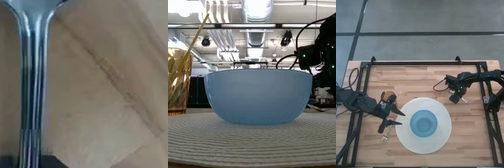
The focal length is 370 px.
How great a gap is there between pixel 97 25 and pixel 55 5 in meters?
0.016

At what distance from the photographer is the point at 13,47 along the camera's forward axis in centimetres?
9.7

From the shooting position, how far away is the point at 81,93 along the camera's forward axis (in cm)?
10.8

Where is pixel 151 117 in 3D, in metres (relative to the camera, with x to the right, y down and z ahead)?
(0.019, 0.010, 0.117)

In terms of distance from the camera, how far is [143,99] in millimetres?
114

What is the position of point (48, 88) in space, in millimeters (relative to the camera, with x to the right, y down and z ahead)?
(-10, 1, 104)

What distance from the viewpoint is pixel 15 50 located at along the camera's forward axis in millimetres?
98

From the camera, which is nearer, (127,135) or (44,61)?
(44,61)

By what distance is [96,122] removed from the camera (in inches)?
4.45

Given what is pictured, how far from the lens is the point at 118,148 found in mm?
119

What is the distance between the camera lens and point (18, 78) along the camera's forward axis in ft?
0.330

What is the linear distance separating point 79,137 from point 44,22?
39 millimetres

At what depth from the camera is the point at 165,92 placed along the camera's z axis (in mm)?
115

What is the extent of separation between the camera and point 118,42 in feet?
0.344

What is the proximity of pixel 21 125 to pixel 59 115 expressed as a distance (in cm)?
1.3

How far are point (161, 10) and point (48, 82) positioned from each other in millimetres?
35

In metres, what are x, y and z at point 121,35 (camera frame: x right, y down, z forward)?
(0.009, -0.013, 0.105)

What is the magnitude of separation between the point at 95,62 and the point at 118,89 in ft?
0.037
